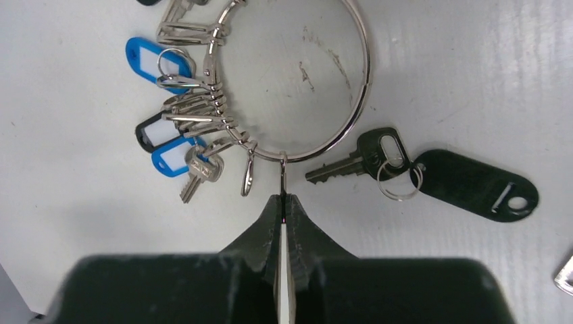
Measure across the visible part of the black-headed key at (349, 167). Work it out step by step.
Actual size ≈ 4.8 cm
Endpoints: (314, 183), (402, 145)
Size in pixels = √((402 - 314)² + (183 - 145)²) = 96 px
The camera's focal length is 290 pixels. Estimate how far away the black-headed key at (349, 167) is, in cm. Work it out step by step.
Depth = focal length × actual size / size in pixels = 290 × 4.8 / 96 = 14.5 cm
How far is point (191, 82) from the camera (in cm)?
15.8
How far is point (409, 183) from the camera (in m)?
0.133
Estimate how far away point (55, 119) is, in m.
0.240
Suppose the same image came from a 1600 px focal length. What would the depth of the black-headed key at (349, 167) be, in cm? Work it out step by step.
Depth = focal length × actual size / size in pixels = 1600 × 4.8 / 96 = 80.0 cm
